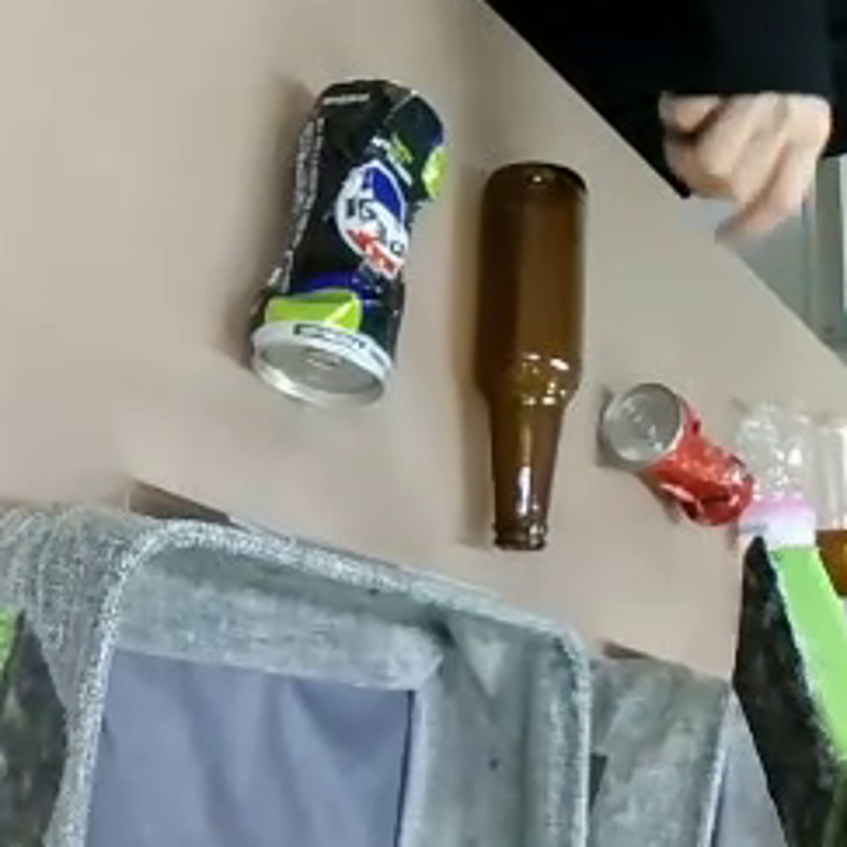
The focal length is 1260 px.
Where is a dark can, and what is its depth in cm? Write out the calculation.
Pixel: (350, 242)
Edge pixels: (307, 398), (389, 81)
Size in the image = √((389 − 307)² + (398 − 81)²) = 327 px
Actual size ≈ 13.7 cm
Depth = focal length × actual size ÷ size in the image = 1260 × 13.7 ÷ 327 = 52.8 cm
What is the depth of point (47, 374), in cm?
42.5
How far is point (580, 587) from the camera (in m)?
0.684
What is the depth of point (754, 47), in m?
0.593
